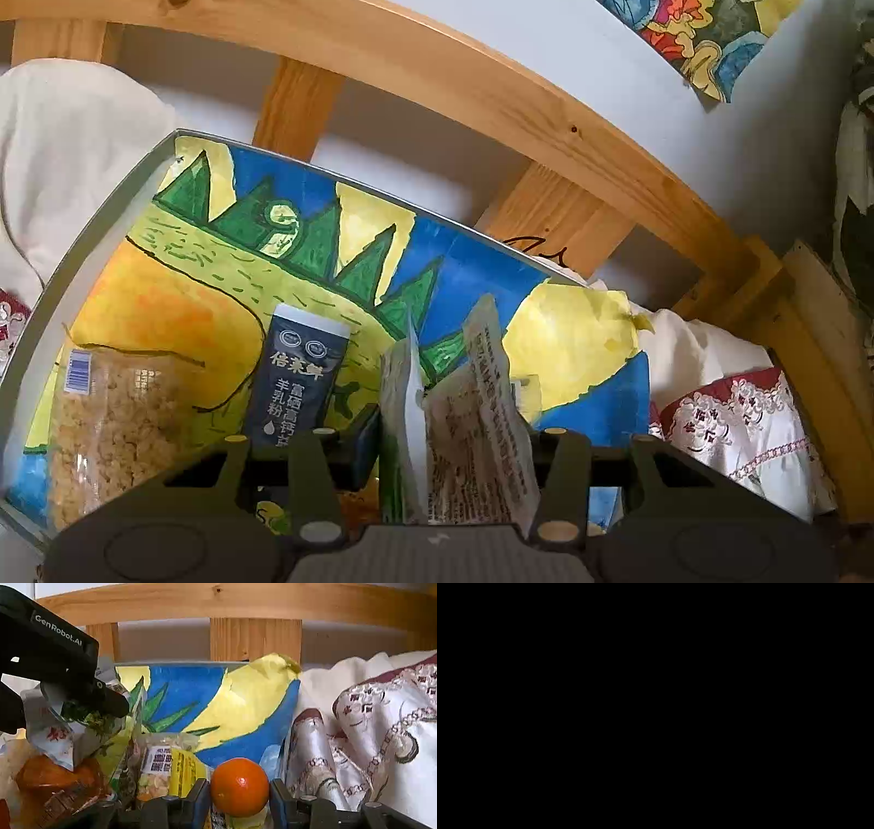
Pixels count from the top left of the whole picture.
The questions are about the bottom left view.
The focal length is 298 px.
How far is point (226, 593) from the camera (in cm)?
34.5
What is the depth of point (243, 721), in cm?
29.0
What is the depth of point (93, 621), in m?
0.372
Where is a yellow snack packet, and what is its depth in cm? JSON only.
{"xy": [184, 769], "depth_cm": 20.1}
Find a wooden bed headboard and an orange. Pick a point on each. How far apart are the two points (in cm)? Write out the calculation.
Wooden bed headboard: pixel (252, 595), depth ≈ 34.4 cm
Orange: pixel (239, 786), depth ≈ 13.2 cm
Difference in the image plane ≈ 18.0 cm
Depth difference = 34.4 - 13.2 = 21.2 cm
Straight-line distance = √(difference in the image plane² + depth difference²) = √(18.0² + 21.2²) = 27.8 cm
